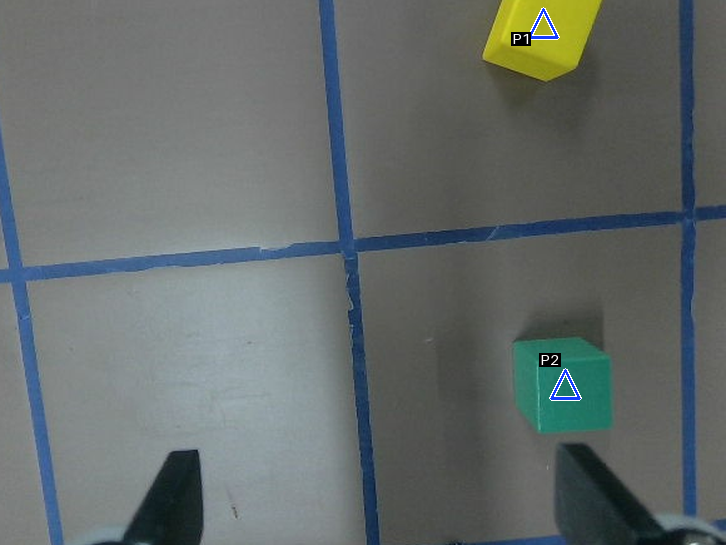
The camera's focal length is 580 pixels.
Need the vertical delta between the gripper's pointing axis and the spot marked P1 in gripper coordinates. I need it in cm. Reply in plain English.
Viewed through the wrist-mounted camera, the spot marked P1 is displaced vertically from the gripper's boresight by 17.1 cm up.
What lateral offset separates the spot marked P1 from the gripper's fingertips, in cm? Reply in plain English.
I need to move sideways to line up with the spot marked P1, and the move is 11.4 cm right.
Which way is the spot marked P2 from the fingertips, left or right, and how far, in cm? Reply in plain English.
The left/right displacement of the spot marked P2 relative to the tool tip is 13.7 cm right.
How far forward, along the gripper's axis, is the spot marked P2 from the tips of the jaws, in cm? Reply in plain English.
To be level with the spot marked P2, the gripper must still advance 20.7 cm.
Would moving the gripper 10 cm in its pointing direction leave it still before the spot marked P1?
Yep
